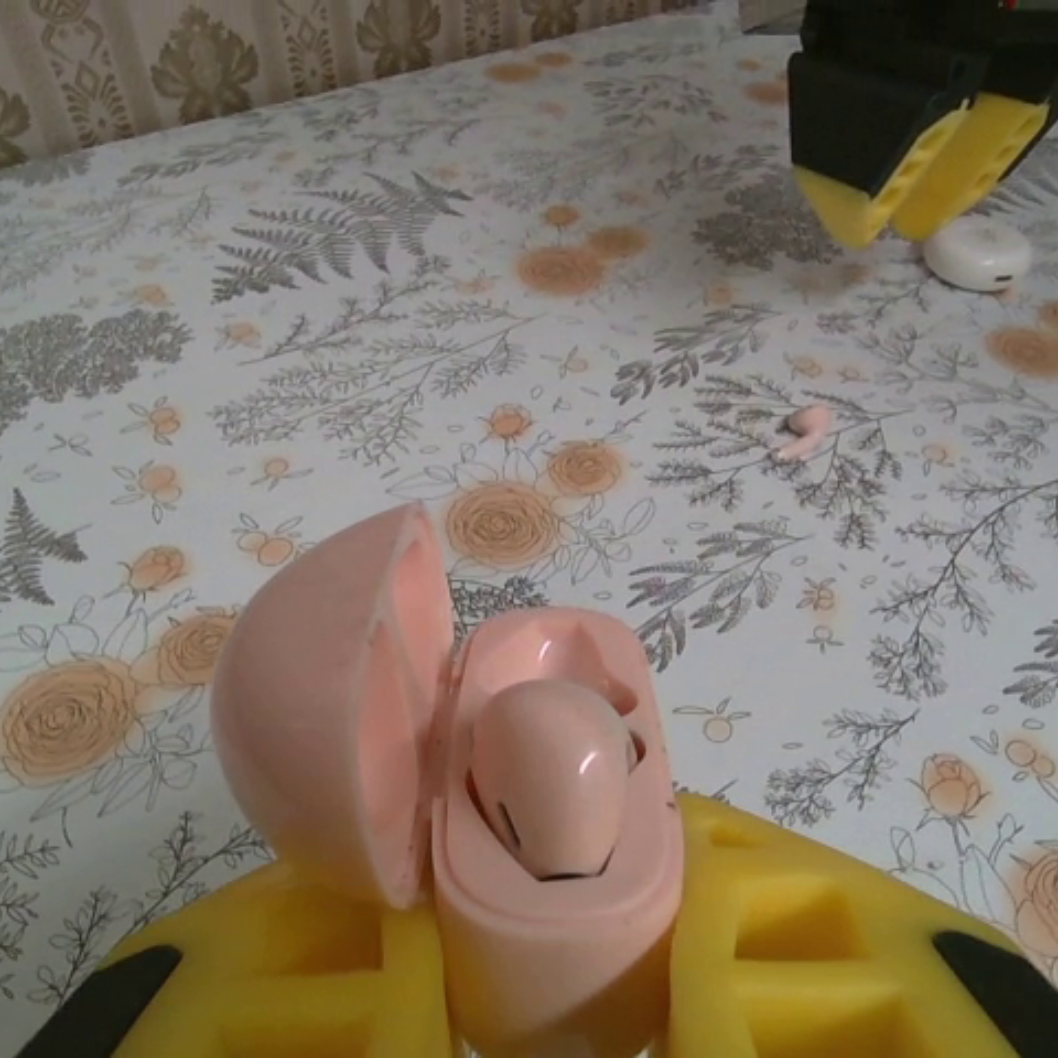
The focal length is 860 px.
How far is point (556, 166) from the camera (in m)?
0.50
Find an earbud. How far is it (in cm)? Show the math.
Position in the image: (554, 748)
Edges: (545, 880), (558, 680)
Span in pixels = sqrt((558 - 545)^2 + (880 - 680)^2) = 200 px
Real span: about 1.5 cm
Distance = focal length * real span / span in pixels = 860 * 1.5 / 200 = 6.5 cm
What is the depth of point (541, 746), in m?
0.07
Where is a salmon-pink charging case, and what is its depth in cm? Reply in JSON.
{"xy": [347, 706], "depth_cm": 6.3}
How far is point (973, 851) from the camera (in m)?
0.23
